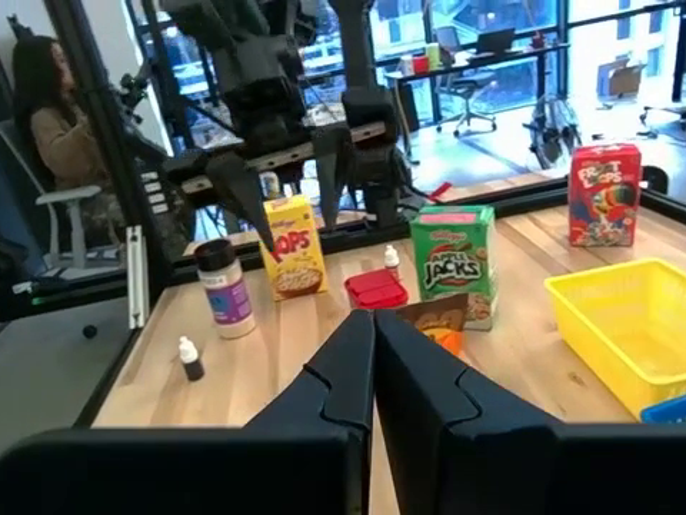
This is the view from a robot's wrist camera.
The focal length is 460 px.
The range from the camera to point <133, 487> is 3.5 centimetres.
In camera coordinates, point <187, 256> has a depth of 73.2 centimetres.
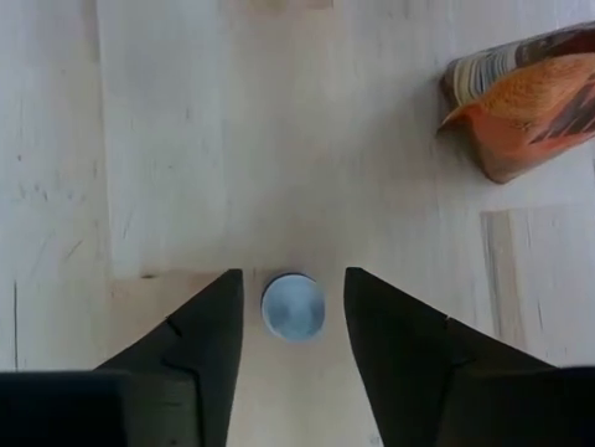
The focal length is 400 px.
The range from the camera to point <30, 178> is 13.5 centimetres.
In camera coordinates, point <238, 325> has a depth of 9.6 centimetres.
